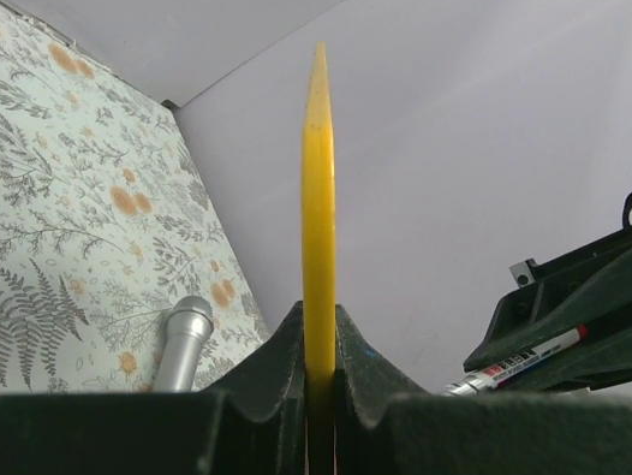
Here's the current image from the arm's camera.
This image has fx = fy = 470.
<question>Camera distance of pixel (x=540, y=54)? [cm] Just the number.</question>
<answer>72.0</answer>
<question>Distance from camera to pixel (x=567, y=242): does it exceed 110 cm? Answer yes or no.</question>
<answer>no</answer>
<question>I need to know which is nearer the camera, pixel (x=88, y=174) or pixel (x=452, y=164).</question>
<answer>pixel (x=88, y=174)</answer>
